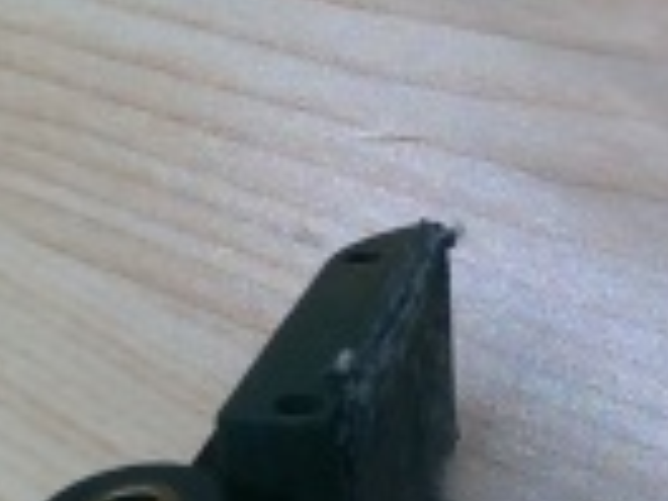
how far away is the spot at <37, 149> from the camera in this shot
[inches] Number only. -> 5.5
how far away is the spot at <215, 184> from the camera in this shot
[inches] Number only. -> 5.2
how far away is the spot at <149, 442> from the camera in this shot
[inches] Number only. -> 4.6
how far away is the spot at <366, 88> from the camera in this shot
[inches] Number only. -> 5.3
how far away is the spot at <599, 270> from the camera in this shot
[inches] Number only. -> 4.5
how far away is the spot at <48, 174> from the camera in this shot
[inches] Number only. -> 5.4
